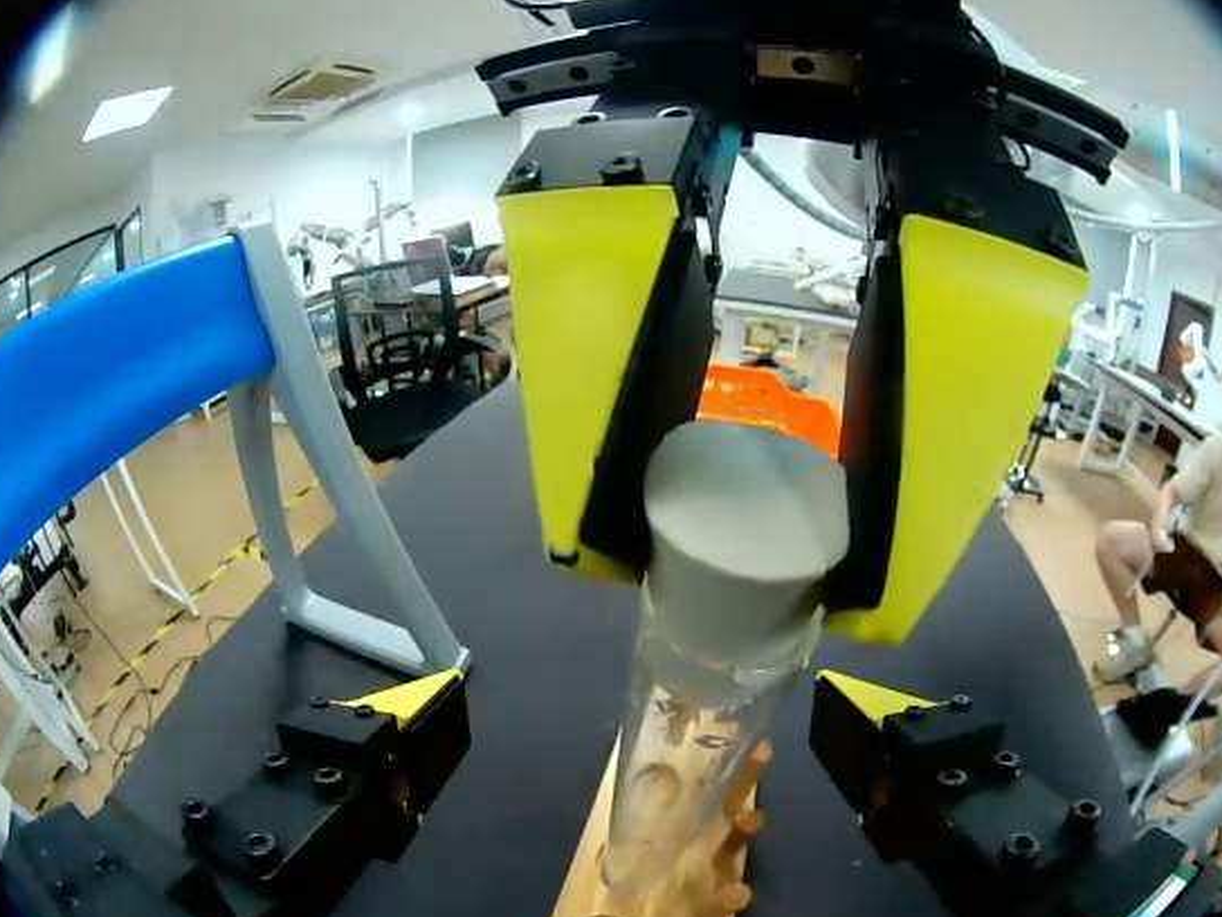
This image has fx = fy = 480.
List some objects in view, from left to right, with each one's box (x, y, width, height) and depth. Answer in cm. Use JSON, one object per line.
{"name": "black office chair", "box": [330, 261, 86, 135], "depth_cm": 132.5}
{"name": "black office chair", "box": [341, 258, 167, 205], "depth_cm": 157.2}
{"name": "orange plastic basket", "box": [696, 364, 144, 94], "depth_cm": 51.4}

